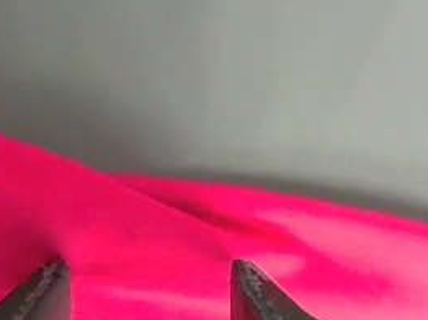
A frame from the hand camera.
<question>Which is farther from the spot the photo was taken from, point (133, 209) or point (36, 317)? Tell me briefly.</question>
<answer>Point (133, 209) lies farther out.</answer>
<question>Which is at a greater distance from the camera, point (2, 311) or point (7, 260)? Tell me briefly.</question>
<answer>point (7, 260)</answer>
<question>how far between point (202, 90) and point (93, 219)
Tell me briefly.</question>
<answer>Around 0.039 m.</answer>
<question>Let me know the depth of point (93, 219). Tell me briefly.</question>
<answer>Approximately 0.143 m.</answer>
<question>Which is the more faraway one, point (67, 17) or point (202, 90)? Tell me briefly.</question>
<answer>Point (202, 90) is further.</answer>
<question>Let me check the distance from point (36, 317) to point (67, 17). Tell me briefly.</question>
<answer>Roughly 0.061 m.</answer>
